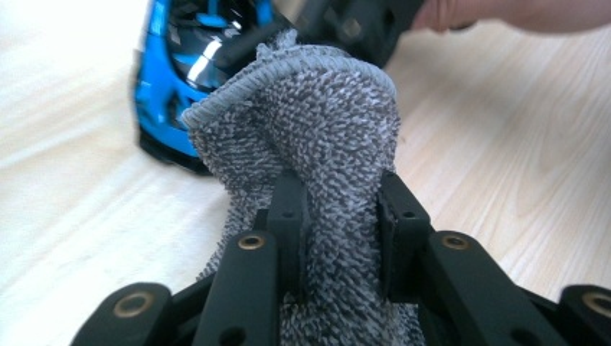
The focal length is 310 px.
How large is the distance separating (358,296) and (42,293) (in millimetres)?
125

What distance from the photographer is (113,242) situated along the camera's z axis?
133 mm

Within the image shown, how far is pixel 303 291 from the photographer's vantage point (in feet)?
0.25

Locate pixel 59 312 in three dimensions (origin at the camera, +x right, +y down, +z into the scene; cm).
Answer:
(-9.5, 5.4, 12.0)

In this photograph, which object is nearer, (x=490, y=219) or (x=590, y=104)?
(x=490, y=219)

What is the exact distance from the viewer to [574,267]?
18.2 centimetres

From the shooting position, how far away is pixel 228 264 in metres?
0.06

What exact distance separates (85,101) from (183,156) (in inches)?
2.37

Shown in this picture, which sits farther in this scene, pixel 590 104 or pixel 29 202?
pixel 590 104

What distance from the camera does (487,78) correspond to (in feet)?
0.75

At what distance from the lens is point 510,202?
0.19 metres

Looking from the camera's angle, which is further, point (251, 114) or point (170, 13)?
point (170, 13)

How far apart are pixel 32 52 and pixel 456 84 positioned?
0.25 metres

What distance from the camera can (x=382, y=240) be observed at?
7.7 centimetres

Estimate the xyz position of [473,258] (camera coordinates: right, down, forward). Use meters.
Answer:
(0.034, 0.017, 0.063)

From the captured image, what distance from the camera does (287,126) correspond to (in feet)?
0.28

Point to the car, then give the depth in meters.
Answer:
(169,78), 0.142 meters

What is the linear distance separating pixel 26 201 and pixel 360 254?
14.3 cm

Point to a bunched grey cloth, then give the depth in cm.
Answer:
[316,130], 8.3 cm
